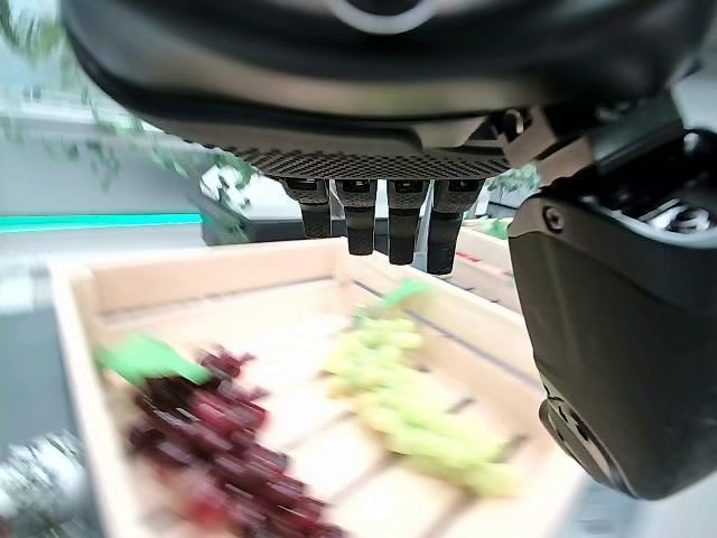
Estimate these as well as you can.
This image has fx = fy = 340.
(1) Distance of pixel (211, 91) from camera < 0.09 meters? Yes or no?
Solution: Yes.
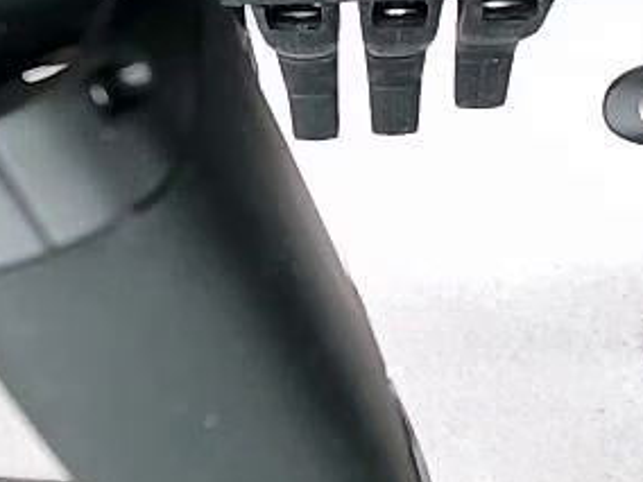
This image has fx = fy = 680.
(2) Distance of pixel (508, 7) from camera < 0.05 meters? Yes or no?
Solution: No.
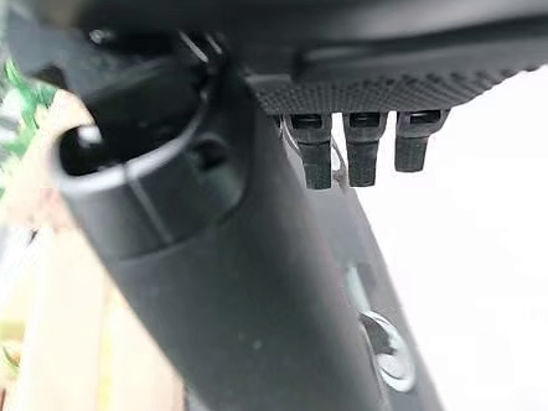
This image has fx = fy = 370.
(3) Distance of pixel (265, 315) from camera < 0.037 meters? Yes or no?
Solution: No.
